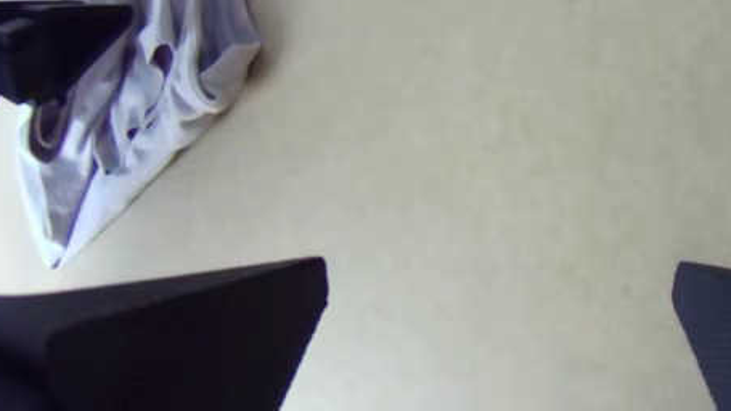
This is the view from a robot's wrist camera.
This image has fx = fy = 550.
Question: Looking at this photo, what's the depth of the spot at (598, 209)?
Answer: 203 millimeters

Question: So how far away from us is the spot at (106, 154) in this picture?
Answer: 391 millimeters

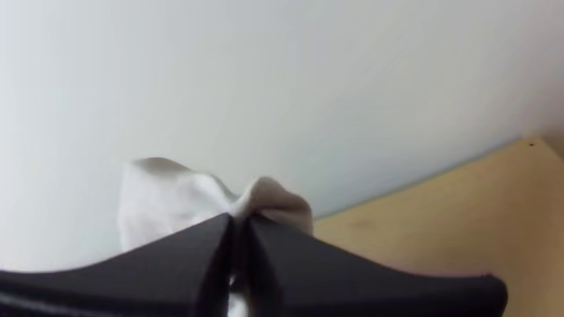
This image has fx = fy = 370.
Question: Looking at this photo, what's the depth of the spot at (33, 187)?
Answer: 543 millimeters

Question: So how far away from us is the spot at (230, 99) in this picture?
Answer: 486 millimeters

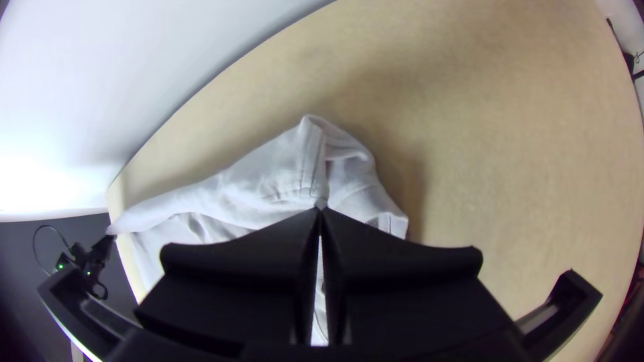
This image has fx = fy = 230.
Question: Looking at this photo, what's the depth of the spot at (357, 139)?
Answer: 157 millimeters

Question: So how far away from us is the spot at (334, 46) in this picture?
Answer: 165 millimeters

